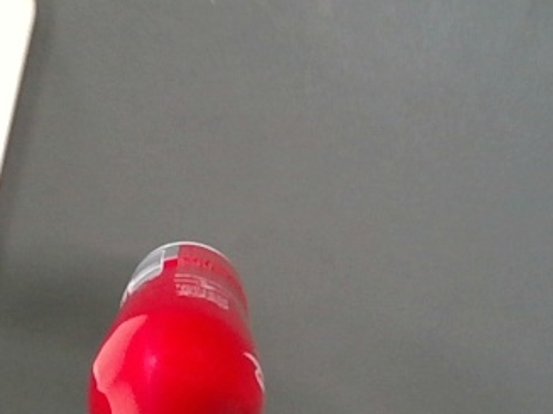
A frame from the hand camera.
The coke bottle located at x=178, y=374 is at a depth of 16.2 centimetres.
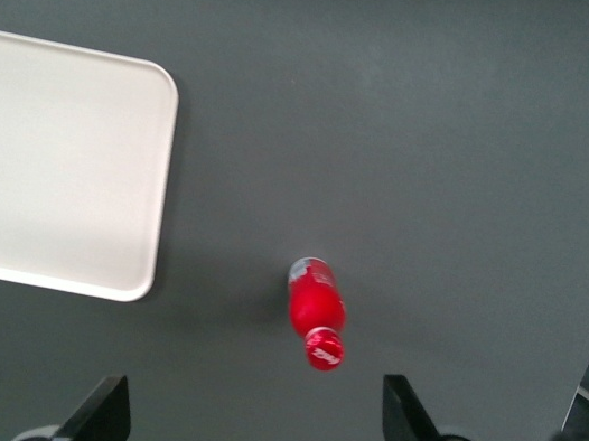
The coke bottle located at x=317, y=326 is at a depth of 34.7 centimetres.
